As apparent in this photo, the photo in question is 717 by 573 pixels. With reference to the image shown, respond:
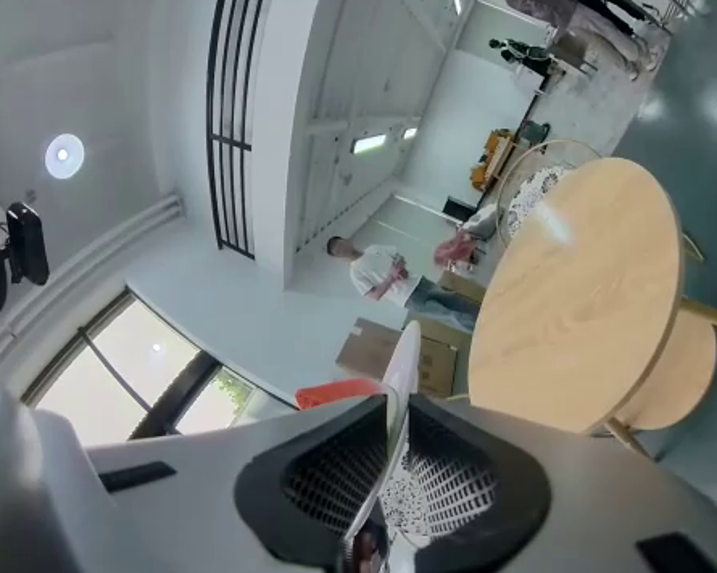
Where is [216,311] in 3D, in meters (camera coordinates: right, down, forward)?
(-1.763, 0.310, 2.881)

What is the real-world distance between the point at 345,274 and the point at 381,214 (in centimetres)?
252.4

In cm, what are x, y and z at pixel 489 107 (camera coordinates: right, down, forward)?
(308.2, -449.9, 461.6)

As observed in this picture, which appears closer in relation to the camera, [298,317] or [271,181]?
[271,181]

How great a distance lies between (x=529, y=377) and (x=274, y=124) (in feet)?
8.04

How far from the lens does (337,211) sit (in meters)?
4.50

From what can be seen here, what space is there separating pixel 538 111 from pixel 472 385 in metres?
6.17

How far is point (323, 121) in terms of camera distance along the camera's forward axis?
7.940 feet

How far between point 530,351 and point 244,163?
3062 millimetres

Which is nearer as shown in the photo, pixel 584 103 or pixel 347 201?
pixel 584 103

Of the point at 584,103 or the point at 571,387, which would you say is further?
the point at 584,103

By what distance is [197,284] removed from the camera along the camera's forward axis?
3059mm

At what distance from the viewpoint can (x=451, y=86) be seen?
466.4cm

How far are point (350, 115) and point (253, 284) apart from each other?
258.7 cm

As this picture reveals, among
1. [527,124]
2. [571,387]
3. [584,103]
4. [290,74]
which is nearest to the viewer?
[571,387]

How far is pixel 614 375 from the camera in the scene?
16.9 cm

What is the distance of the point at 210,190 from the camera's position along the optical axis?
287.6cm

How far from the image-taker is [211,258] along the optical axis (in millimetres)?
3387

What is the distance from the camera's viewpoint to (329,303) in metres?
3.32

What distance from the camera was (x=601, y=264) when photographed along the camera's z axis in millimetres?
243

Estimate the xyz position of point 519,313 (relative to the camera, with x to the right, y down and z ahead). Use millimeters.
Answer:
(336, 59, 441)

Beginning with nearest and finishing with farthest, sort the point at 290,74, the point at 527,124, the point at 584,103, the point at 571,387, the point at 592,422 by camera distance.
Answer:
the point at 592,422, the point at 571,387, the point at 290,74, the point at 584,103, the point at 527,124

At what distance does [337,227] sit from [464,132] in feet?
14.14
